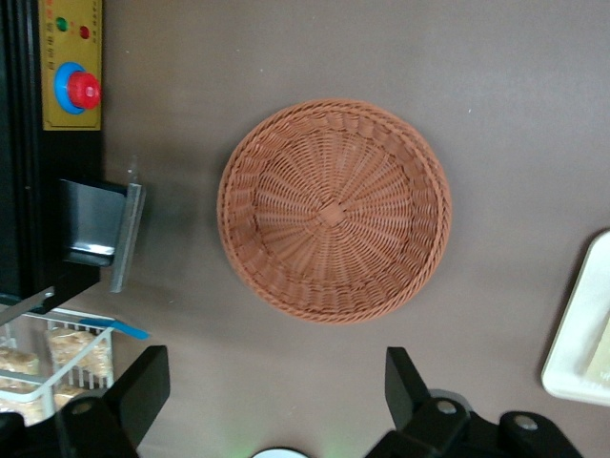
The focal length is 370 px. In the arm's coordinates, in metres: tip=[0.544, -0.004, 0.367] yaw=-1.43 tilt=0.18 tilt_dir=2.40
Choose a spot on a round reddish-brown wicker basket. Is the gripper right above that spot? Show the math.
Round reddish-brown wicker basket: at (335, 200)
Where the gripper would land: (333, 200)
Error right in the image ≈ 0.004 m
Error up in the image ≈ 0.000 m
Image right, in the arm's axes = (cos(yaw), sin(yaw)) = (cos(-1.43), sin(-1.43)) = (0.140, -0.990)
Image up, in the arm's axes = (-sin(yaw), cos(yaw)) = (0.990, 0.140)
Move = error right × image right + error up × image up = 0.004 × (0.140, -0.990) + 0.000 × (0.990, 0.140) = (0.001, -0.004) m
Goal = tip + move = (0.544, -0.004) + (0.001, -0.004) = (0.545, -0.008) m
Distance to move = √(0.001² + (-0.004)²) = 0.004 m
Lined up (within 0.02 m)? 0.004 < 0.02, so yes
